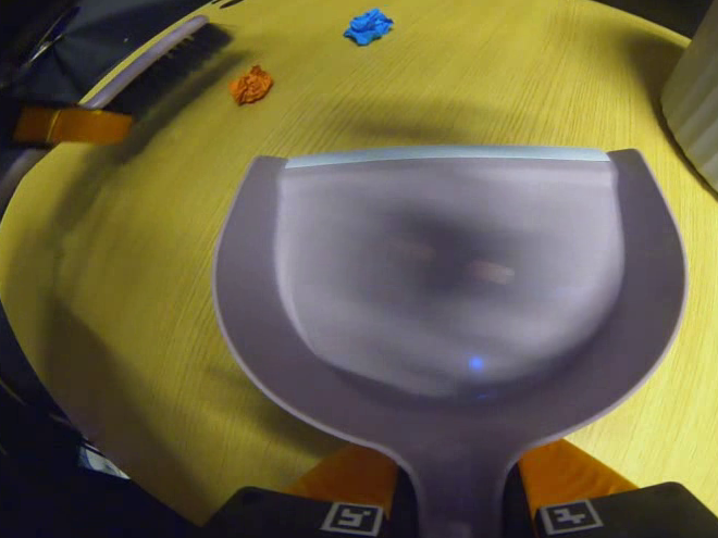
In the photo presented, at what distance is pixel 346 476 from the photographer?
9.6 centimetres

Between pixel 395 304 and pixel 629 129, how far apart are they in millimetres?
217

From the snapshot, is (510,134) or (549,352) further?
(510,134)

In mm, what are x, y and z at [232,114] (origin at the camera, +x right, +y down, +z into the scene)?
(-115, -141, 253)

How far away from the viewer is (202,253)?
213mm

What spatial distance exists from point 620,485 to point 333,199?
18.5cm

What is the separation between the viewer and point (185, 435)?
17.9 centimetres

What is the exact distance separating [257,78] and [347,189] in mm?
166

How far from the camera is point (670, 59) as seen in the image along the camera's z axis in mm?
187

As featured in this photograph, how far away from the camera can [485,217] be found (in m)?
0.157

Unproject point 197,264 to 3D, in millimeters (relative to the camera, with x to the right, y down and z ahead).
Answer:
(-107, -3, 212)

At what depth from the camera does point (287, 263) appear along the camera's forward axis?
0.591 ft

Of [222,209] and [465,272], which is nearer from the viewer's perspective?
[465,272]

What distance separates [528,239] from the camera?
15.0 centimetres

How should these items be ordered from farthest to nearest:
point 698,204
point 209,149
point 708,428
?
point 209,149, point 698,204, point 708,428

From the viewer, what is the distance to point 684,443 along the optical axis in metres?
0.105

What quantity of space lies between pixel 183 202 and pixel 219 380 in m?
0.143

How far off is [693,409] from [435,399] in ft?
0.498

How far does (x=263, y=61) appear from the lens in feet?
0.902

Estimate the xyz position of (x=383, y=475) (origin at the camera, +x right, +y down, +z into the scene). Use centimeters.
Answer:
(0.3, 7.6, 9.6)

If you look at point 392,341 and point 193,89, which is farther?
point 193,89

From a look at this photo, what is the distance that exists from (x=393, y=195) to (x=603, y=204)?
0.108 m

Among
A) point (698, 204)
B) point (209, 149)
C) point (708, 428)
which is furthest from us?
point (209, 149)
